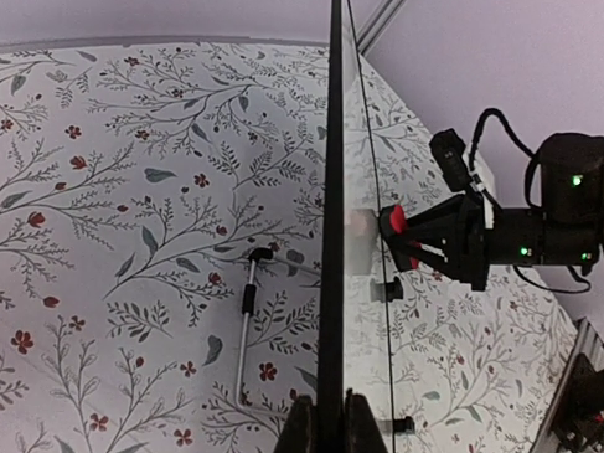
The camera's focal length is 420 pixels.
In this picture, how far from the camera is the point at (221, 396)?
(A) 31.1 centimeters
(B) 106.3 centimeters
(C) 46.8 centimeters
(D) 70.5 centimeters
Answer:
A
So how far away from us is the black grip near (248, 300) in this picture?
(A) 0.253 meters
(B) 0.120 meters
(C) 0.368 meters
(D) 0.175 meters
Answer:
C
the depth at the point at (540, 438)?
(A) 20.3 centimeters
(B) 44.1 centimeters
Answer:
B
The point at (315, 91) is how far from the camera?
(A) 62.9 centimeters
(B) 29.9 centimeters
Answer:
A
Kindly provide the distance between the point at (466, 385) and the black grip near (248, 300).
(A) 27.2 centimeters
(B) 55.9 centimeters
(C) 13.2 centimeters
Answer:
A
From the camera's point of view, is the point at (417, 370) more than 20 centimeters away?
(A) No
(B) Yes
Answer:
B
